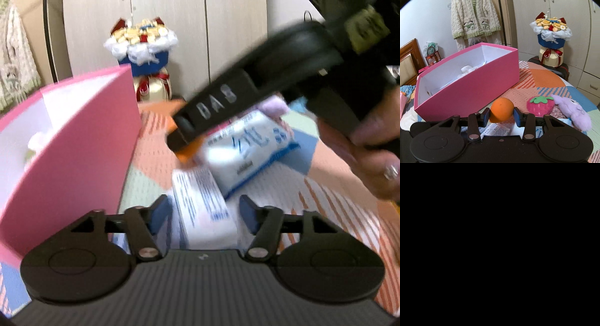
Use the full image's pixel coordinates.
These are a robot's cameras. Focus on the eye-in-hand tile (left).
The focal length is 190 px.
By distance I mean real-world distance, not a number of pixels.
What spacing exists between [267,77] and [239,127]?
0.576ft

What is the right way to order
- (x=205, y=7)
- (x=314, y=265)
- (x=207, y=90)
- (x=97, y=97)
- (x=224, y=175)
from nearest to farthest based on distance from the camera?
(x=314, y=265)
(x=207, y=90)
(x=97, y=97)
(x=224, y=175)
(x=205, y=7)

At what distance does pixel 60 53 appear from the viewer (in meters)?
0.731

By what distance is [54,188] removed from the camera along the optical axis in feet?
0.264

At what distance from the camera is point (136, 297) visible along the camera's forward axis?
37 millimetres

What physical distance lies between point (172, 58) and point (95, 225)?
2.903ft

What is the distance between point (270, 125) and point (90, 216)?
21.4 centimetres

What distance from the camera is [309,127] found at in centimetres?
31.7

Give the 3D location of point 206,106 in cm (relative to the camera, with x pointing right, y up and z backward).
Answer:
(0.2, 2.0, -7.5)

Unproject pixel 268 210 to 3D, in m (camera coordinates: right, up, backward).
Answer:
(0.039, -0.032, -0.101)

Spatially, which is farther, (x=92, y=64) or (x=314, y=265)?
(x=92, y=64)

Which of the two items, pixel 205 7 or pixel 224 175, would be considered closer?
pixel 224 175

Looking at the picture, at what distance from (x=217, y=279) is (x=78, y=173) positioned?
0.370 ft

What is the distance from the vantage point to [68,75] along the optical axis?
84.2 cm

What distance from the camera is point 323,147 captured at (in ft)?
0.848

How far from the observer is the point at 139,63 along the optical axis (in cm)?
55.4

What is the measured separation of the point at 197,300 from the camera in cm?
3.8
